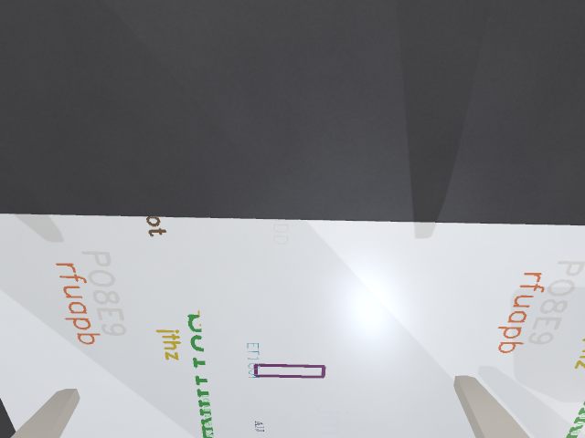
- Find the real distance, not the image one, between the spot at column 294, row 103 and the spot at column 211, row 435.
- 0.144 m.
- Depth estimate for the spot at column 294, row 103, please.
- 0.111 m.
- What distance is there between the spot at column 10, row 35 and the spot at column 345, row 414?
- 0.169 m.
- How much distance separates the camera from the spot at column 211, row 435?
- 0.177 m.
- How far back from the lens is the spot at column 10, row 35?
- 0.104 m.
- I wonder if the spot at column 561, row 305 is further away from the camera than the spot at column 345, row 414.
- No.
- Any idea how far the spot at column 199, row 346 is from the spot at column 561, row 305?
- 0.128 m.
